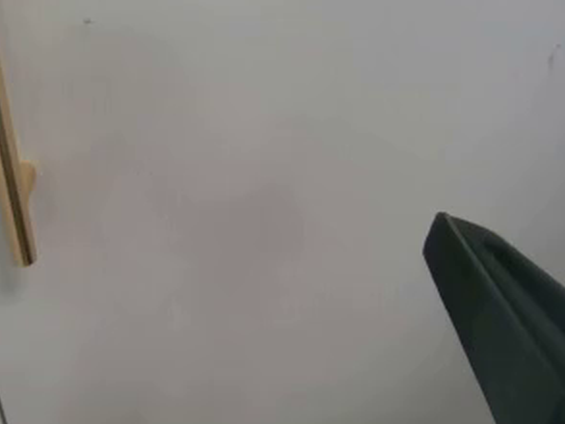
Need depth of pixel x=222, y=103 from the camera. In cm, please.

20.4 centimetres

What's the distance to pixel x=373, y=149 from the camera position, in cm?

22.7 centimetres

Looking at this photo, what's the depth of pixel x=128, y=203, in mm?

223 millimetres

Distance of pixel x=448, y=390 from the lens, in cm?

33.4 centimetres

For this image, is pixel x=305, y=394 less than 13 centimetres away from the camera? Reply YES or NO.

NO

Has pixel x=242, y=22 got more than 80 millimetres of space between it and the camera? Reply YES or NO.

YES

